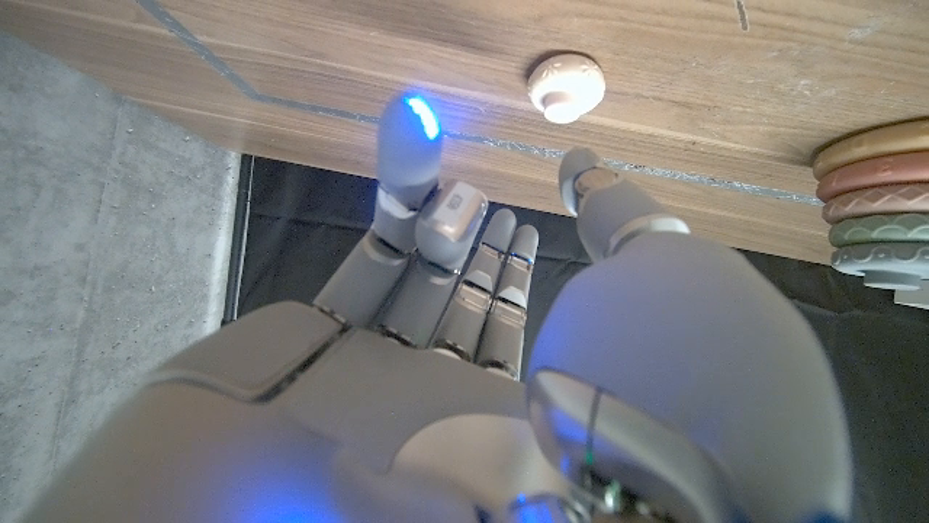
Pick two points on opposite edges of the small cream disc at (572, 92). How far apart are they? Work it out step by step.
Actual size: about 4.3 cm
Edges: (544, 61), (589, 111)
Size in the image = sqrt((589 - 544)^2 + (111 - 61)^2) = 67 px
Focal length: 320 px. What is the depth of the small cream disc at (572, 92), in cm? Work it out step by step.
Distance = focal length * actual size / size in the image = 320 * 4.3 / 67 = 20.5 cm
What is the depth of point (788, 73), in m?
0.186
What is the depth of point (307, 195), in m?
0.630
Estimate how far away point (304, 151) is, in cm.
49.8
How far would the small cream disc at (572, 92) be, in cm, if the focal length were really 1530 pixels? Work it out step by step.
Distance = focal length * actual size / size in the image = 1530 * 4.3 / 67 = 98.2 cm
